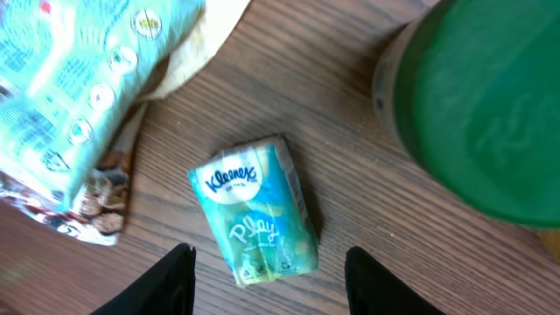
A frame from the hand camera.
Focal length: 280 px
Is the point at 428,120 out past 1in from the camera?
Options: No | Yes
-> Yes
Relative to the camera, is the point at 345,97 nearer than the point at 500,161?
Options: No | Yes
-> No
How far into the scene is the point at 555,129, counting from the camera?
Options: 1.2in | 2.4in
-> 2.4in
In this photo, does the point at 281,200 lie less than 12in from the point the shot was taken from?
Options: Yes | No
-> Yes
